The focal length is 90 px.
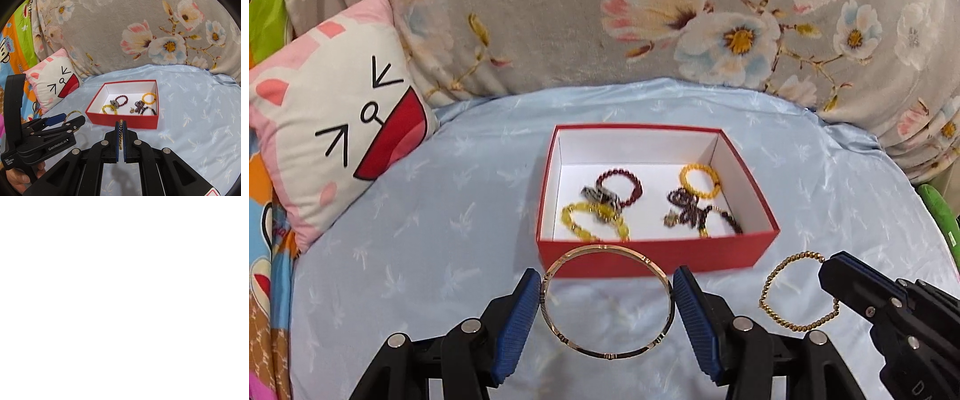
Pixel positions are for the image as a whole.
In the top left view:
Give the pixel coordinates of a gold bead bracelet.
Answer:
(120, 135)

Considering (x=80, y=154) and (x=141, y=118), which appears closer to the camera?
(x=80, y=154)

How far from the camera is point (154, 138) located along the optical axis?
0.772 feet

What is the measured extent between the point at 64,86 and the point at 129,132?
0.582m

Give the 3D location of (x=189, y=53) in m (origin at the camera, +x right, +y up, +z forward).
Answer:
(0.377, 0.266, 0.361)

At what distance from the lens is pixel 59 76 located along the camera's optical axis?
0.487 meters

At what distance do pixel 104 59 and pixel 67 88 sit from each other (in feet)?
1.008

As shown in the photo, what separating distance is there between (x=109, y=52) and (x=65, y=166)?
552mm

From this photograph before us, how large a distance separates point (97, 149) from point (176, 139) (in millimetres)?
234

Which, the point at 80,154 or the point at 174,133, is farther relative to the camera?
the point at 174,133

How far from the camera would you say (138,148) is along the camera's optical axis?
7.1 cm

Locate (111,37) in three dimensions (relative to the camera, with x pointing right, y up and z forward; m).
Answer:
(-0.052, 0.337, 0.409)

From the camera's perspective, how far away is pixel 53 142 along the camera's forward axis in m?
0.082

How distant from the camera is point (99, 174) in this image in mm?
47

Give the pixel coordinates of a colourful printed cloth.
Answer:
[15,52]

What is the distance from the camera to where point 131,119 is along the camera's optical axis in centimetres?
24.7

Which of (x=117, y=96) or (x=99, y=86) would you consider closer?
(x=117, y=96)

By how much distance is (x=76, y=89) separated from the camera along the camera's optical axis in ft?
1.965

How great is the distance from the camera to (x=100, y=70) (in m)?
0.602
